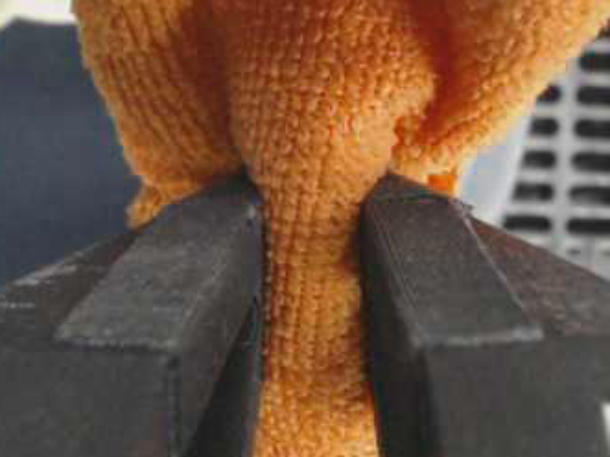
- Depth reading at pixel 124,188, in mm? Number only.
= 387
- In this picture, how far from the camera is pixel 15,238, in mm? Number only.
= 390
- Which of pixel 599,229 and pixel 37,67 is at the greater distance from the camera?
= pixel 599,229
- Need depth of pixel 87,161 from the camera. (in mm) Number only.
= 385
- Depth to pixel 594,233, please. (in mm) Number only.
= 485
- how far apart pixel 87,161 and pixel 124,188
(in mm) Number only.
= 15
